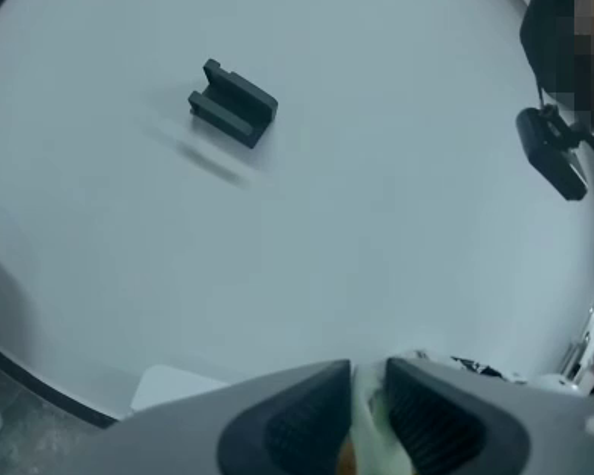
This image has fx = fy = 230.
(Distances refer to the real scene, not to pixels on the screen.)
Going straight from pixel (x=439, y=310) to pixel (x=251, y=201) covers seventy-five centimetres.
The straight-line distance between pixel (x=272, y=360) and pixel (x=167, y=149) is sixty-one centimetres.
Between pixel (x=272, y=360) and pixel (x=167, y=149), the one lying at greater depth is pixel (x=272, y=360).
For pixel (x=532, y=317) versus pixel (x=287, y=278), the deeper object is pixel (x=532, y=317).
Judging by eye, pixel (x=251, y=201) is fifty-six centimetres from the camera.
